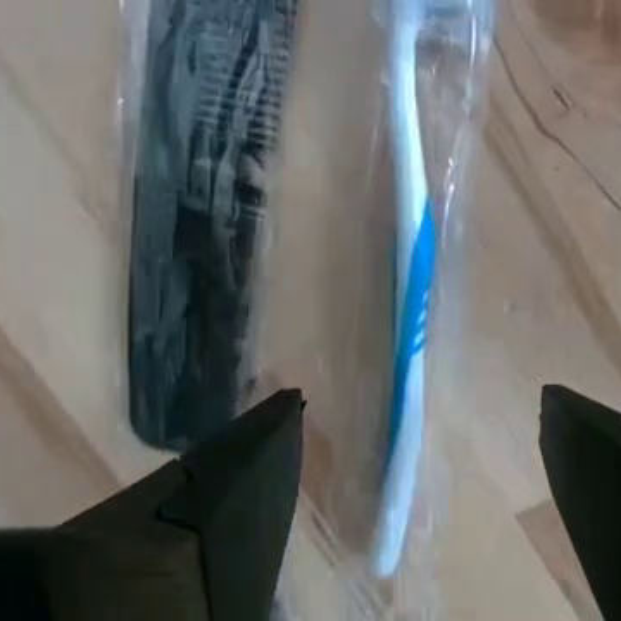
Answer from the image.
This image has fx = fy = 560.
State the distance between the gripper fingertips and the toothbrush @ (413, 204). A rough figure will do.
4 cm
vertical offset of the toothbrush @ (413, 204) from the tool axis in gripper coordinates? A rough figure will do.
up 4 cm
